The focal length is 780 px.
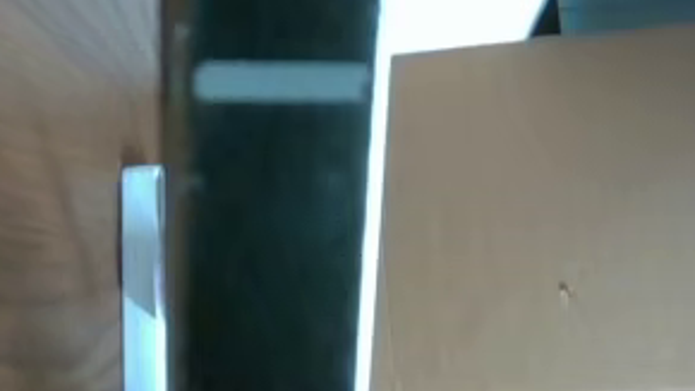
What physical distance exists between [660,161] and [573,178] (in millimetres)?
94

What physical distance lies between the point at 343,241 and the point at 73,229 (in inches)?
16.01

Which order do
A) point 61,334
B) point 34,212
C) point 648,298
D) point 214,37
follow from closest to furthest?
point 214,37, point 34,212, point 61,334, point 648,298

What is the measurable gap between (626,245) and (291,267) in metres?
0.906

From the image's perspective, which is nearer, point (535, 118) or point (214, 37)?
point (214, 37)

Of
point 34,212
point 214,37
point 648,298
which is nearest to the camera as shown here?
point 214,37

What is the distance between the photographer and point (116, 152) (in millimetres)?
513

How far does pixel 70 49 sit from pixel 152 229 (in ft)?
0.436

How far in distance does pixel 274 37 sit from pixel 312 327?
0.020 meters

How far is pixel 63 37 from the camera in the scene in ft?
1.415

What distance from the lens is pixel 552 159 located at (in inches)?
36.32

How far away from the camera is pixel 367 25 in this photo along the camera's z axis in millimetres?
49

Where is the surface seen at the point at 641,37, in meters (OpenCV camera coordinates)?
(0.336, -0.185, 0.936)

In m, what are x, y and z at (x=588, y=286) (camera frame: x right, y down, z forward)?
(0.262, 0.099, 0.903)

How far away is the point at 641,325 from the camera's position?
2.936 feet

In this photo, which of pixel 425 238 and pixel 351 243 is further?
pixel 425 238

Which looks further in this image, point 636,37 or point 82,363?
point 636,37

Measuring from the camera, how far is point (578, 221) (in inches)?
35.90

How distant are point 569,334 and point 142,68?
56.7 centimetres

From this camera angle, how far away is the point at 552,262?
909 millimetres

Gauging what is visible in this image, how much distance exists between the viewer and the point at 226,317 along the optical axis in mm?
54

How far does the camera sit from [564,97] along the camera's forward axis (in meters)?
0.931

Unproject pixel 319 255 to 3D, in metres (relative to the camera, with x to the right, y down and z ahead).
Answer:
(-0.002, 0.004, 0.054)
